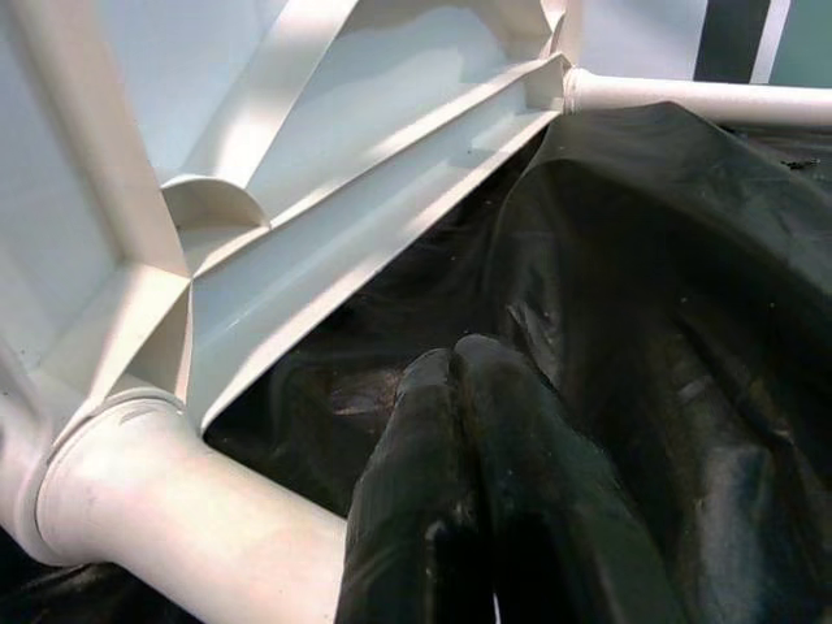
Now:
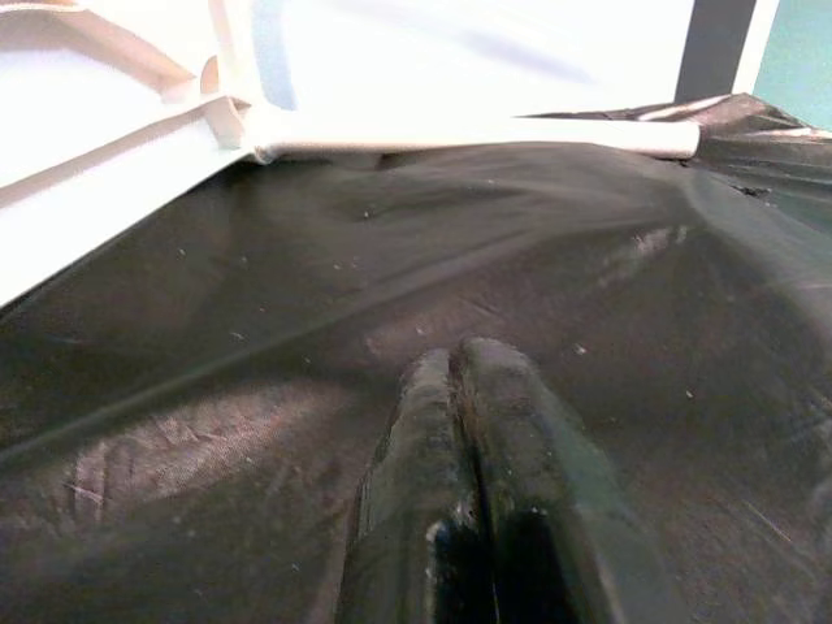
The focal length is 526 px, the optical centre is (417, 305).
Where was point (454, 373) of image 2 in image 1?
on the gripper
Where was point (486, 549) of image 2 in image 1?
on the gripper
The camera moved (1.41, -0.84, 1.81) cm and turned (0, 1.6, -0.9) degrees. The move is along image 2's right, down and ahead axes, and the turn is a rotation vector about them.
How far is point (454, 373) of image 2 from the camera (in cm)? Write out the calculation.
Match in image 1: it moves with the camera, so can't triangulate
Estimated depth ≈ 8.2 cm
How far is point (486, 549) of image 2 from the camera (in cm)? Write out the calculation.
Match in image 1: it moves with the camera, so can't triangulate
Estimated depth ≈ 6.2 cm
